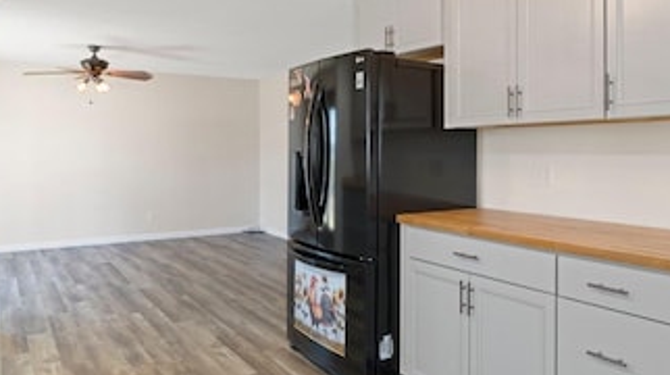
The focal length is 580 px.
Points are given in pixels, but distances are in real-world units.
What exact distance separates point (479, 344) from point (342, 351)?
90 centimetres

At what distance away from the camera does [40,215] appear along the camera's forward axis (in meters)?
7.56

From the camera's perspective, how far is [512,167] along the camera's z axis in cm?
313

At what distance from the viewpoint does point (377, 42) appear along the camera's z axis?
3.70 metres

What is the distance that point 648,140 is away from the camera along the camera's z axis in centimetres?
244

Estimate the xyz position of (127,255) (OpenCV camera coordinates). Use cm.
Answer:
(-243, 79, 711)

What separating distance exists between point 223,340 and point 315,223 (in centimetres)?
120

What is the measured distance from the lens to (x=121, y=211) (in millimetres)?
7985

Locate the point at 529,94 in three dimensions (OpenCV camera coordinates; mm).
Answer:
(911, -432, 2615)

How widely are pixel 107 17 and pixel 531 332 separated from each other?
417 cm

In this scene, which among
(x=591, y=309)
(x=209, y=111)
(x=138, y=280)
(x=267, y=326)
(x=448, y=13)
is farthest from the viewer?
(x=209, y=111)

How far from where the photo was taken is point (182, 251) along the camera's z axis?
24.2 ft

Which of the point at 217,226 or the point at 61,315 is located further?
the point at 217,226

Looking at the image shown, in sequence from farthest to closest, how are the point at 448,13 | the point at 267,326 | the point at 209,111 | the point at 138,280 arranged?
the point at 209,111
the point at 138,280
the point at 267,326
the point at 448,13

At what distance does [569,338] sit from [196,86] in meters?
7.15

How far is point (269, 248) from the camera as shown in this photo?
7469 mm

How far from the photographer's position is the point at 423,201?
315cm

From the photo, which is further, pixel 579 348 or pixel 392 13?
pixel 392 13

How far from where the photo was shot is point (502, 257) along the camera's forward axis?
7.91ft

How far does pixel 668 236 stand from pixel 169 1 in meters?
3.62

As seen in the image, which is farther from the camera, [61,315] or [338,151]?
[61,315]

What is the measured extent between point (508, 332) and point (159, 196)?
6616mm

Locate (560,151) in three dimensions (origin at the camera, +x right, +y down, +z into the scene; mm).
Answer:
(1150, -186, 2846)
